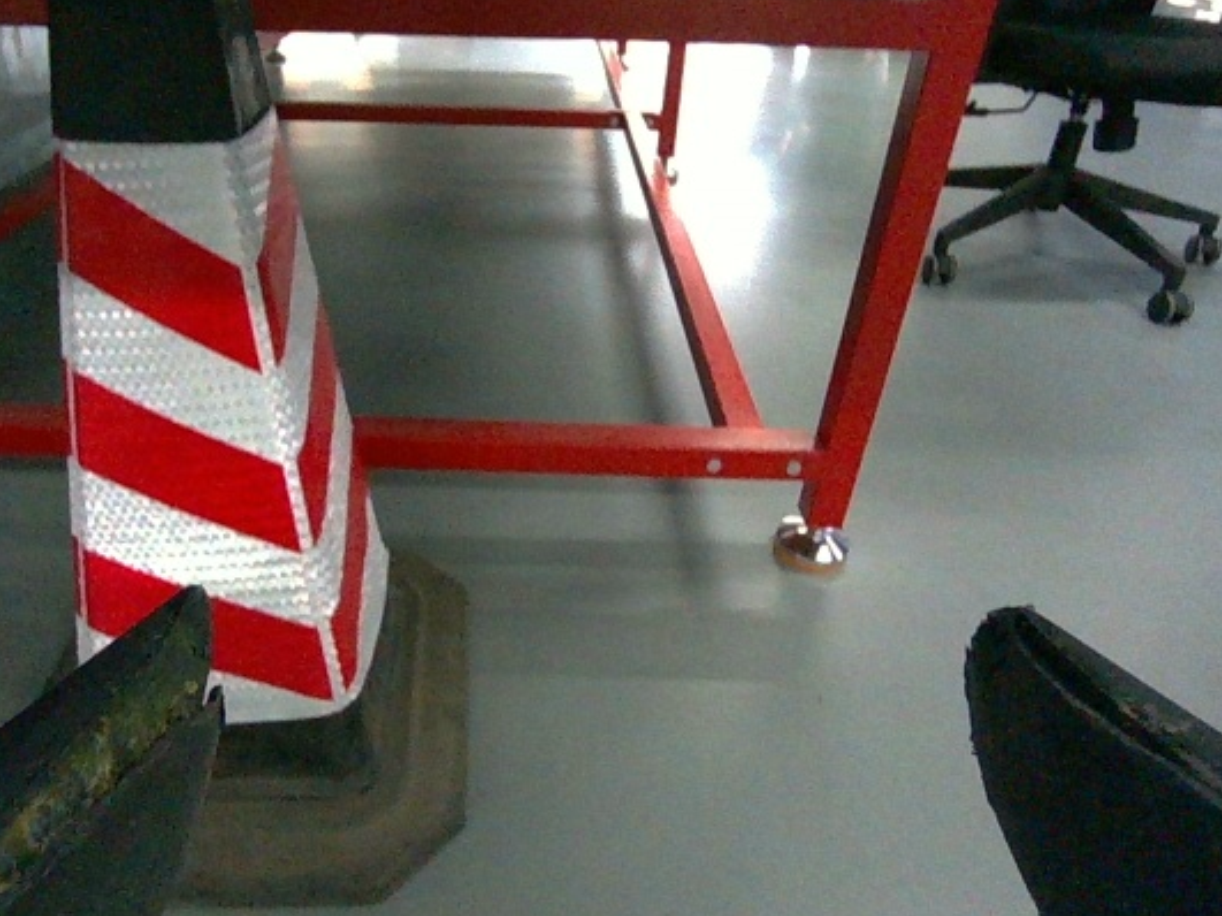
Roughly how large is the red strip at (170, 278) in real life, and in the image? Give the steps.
Physical size ~ 11.9 cm
Opposite edges: (63, 213), (249, 327)
Apparent size = sqrt((249 - 63)**2 + (327 - 213)**2) = 218 px
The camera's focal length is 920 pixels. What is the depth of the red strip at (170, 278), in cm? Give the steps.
Depth = focal length * physical size / apparent size = 920 * 11.9 / 218 = 50.2 cm
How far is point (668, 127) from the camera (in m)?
2.107
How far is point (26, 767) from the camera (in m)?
0.069
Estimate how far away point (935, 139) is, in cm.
71.8
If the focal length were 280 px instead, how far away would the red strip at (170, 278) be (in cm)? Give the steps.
Depth = focal length * physical size / apparent size = 280 * 11.9 / 218 = 15.3 cm
